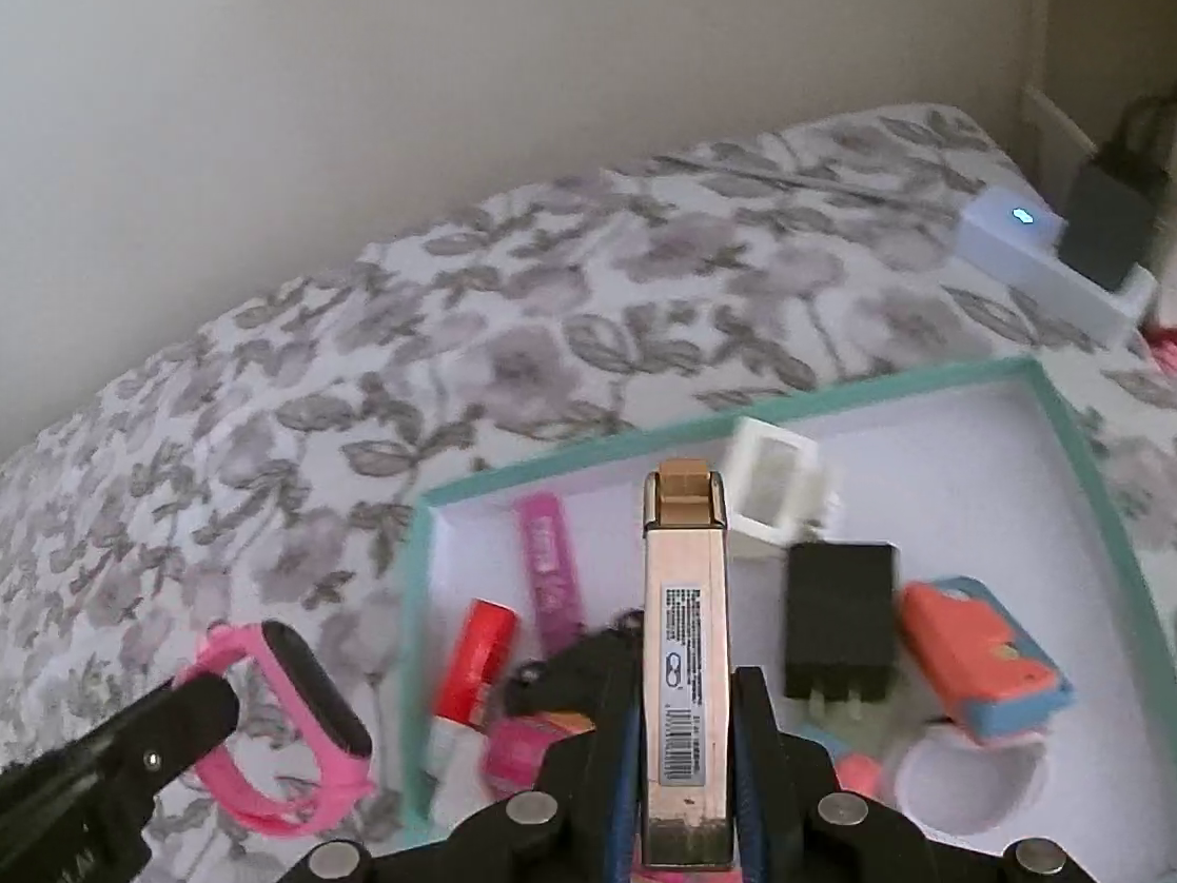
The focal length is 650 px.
Q: If you guide a person sharing the camera's view toward the teal-rimmed white tray at pixel (1122, 557) by clock directions, with 12 straight ahead, is it closer to 3 o'clock or 9 o'clock?
A: 3 o'clock
Q: If the right half of the photo were blacked out, could you still see the part of the teal-rimmed white tray at pixel (1122, 557)?
A: no
